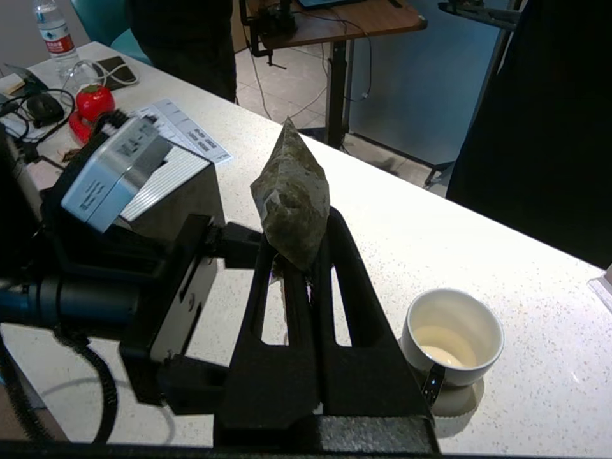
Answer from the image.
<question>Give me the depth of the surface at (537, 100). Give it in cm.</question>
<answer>65.8 cm</answer>
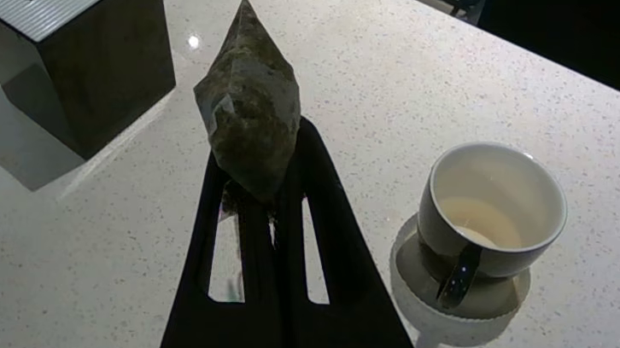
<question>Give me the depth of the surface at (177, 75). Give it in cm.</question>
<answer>59.1 cm</answer>
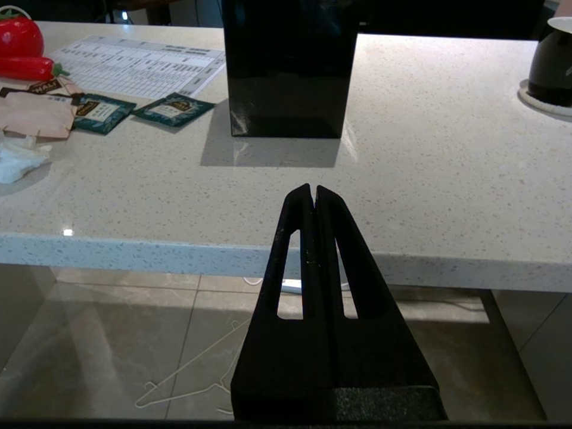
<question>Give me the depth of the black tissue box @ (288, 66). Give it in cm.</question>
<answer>38.6 cm</answer>
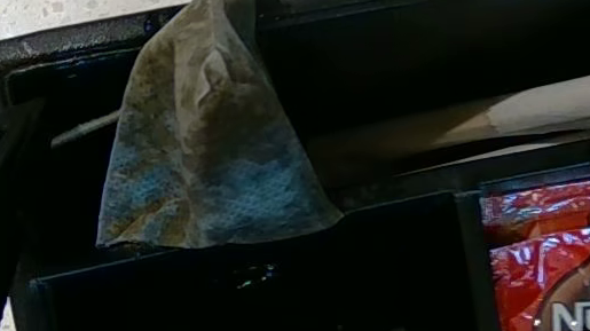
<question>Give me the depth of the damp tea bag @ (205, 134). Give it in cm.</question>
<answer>11.0 cm</answer>
